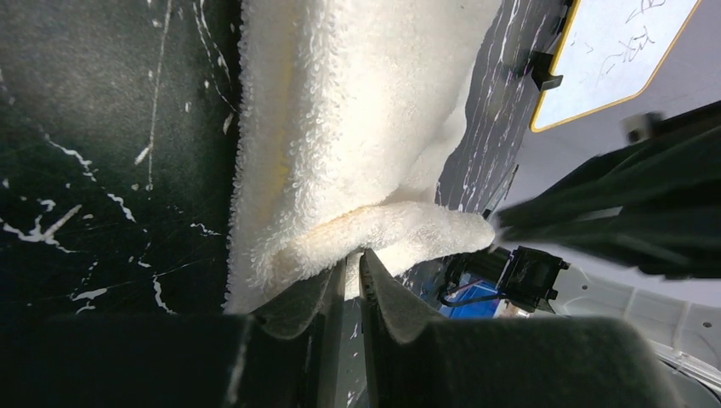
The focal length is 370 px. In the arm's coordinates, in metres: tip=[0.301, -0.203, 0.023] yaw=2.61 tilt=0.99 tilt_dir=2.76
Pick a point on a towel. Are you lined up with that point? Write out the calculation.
Towel: at (356, 65)
Spot straight below the gripper: (323, 240)
Gap right in the image ≈ 0.002 m
Gap up in the image ≈ 0.076 m
Image right, in the arm's axes = (cos(yaw), sin(yaw)) = (cos(2.61), sin(2.61)) = (-0.862, 0.507)
Image up, in the arm's axes = (-sin(yaw), cos(yaw)) = (-0.507, -0.862)
Move = gap right * image right + gap up * image up = 0.002 * (-0.862, 0.507) + 0.076 * (-0.507, -0.862) = (-0.040, -0.064) m
Target = tip + move = (0.301, -0.203) + (-0.040, -0.064) = (0.261, -0.267) m
Length of the move = sqrt((-0.040)^2 + (-0.064)^2) = 0.075 m
Lined up (within 0.02 m)? 0.075 >= 0.02, so no
